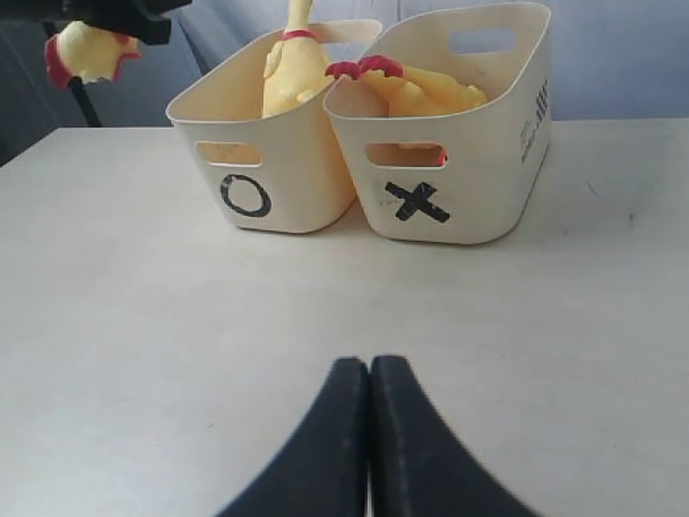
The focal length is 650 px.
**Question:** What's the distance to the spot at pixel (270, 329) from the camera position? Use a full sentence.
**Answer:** The spot at pixel (270, 329) has a depth from the camera of 23.1 in.

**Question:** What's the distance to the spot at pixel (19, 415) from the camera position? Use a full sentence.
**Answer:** The spot at pixel (19, 415) has a depth from the camera of 23.2 in.

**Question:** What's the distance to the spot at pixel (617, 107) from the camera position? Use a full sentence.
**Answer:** The spot at pixel (617, 107) has a depth from the camera of 33.3 in.

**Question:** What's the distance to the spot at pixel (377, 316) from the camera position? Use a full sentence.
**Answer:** The spot at pixel (377, 316) has a depth from the camera of 22.2 in.

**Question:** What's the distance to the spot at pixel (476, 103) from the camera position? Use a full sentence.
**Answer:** The spot at pixel (476, 103) has a depth from the camera of 26.9 in.

